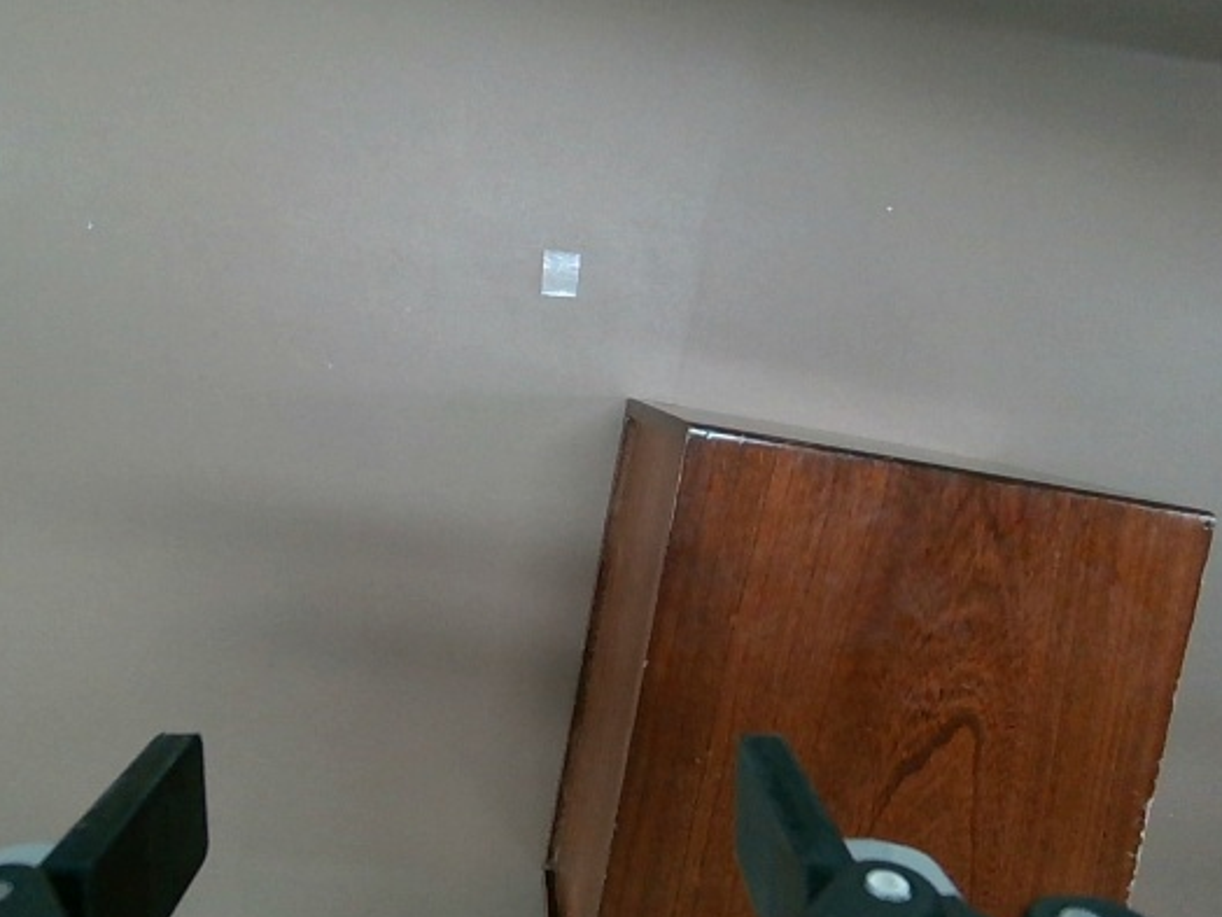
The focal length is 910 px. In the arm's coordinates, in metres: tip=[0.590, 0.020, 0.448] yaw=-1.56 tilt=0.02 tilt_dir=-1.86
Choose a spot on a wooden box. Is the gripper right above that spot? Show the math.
Wooden box: at (957, 638)
Going straight down, the gripper lands at: (498, 444)
Offset right in the image ~ 0.216 m
Offset up in the image ~ -0.070 m
Image right, in the arm's axes = (cos(yaw), sin(yaw)) = (cos(-1.56), sin(-1.56)) = (0.011, -1.000)
Image up, in the arm's axes = (-sin(yaw), cos(yaw)) = (1.000, 0.011)
Move = offset right * image right + offset up * image up = 0.216 * (0.011, -1.000) + (-0.070) * (1.000, 0.011) = (-0.068, -0.217) m
New position = tip + move = (0.590, 0.020) + (-0.068, -0.217) = (0.522, -0.197) m
Distance to move = sqrt((-0.068)**2 + (-0.217)**2) = 0.227 m
Lined up (within 0.02 m)? 0.227 >= 0.02, so no
